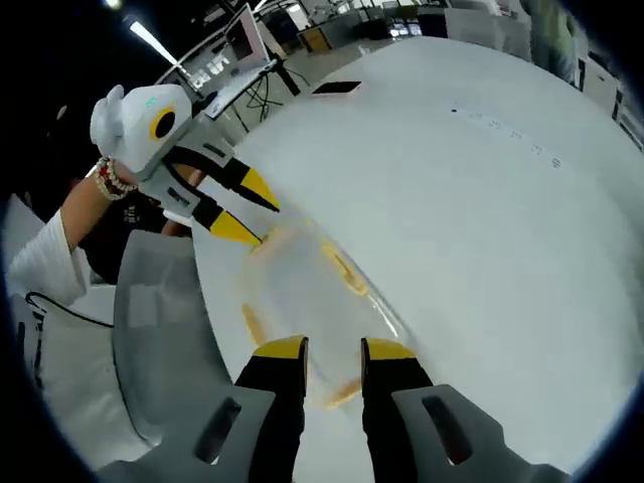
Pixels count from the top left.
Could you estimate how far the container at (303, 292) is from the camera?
26.9 centimetres
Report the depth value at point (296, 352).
9.1 centimetres
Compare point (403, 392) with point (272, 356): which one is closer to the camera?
point (403, 392)
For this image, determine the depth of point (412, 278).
22.1 centimetres
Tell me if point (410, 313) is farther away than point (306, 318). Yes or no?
no
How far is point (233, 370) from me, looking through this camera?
25.8 centimetres
